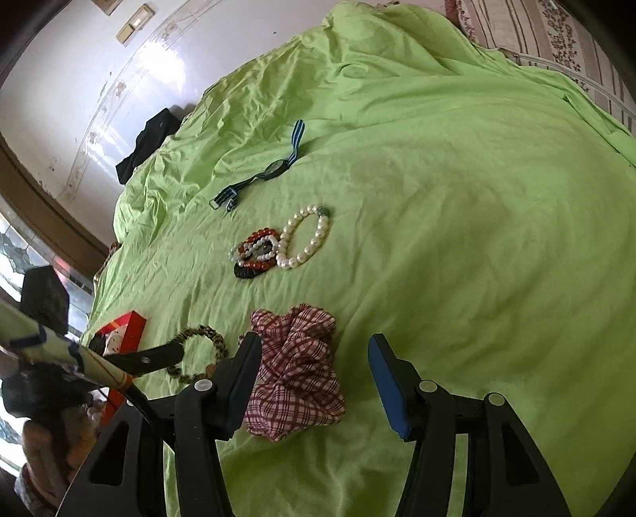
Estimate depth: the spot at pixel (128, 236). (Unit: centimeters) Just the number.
55.1
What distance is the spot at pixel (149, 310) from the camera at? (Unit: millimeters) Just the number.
338
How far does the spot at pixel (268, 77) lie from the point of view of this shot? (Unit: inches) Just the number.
13.8
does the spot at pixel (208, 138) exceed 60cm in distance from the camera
No
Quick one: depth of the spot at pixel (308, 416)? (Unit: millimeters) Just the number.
99
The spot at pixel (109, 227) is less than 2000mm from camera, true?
Yes
